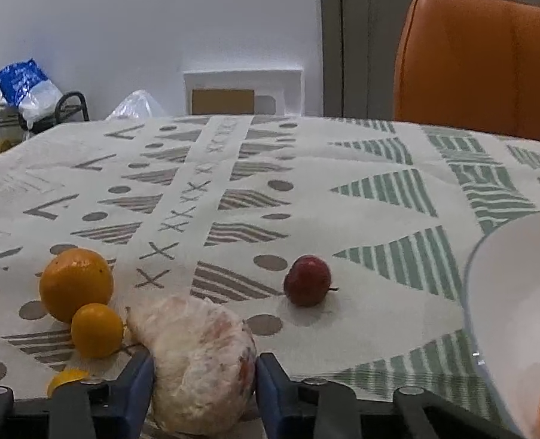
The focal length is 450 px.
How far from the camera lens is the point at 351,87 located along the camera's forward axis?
1.624 meters

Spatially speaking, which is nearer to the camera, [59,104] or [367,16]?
[367,16]

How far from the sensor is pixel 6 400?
0.240 ft

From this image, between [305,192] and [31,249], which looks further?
[305,192]

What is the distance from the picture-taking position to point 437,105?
2.012 ft

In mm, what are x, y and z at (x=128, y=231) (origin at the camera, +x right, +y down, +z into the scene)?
(-91, 7, 279)

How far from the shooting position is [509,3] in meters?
0.652

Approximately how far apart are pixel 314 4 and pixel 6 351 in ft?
5.217

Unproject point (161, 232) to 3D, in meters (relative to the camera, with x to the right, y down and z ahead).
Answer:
(-0.068, 0.008, 0.274)

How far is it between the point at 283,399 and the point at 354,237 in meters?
0.183

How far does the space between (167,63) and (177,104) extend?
17.8 cm

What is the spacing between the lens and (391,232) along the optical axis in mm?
274

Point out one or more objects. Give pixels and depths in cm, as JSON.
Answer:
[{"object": "peeled pomelo segment", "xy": [201, 374], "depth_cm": 12.7}, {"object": "dark red fruit", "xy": [307, 280], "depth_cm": 21.6}, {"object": "patterned table", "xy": [314, 171], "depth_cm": 35.0}, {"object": "white bowl", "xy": [512, 267], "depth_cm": 20.0}]

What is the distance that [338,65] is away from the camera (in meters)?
1.589

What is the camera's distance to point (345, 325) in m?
0.207

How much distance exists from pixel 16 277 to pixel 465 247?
27.7cm

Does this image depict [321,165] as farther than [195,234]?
Yes

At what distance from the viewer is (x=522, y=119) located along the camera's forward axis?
66.9 centimetres
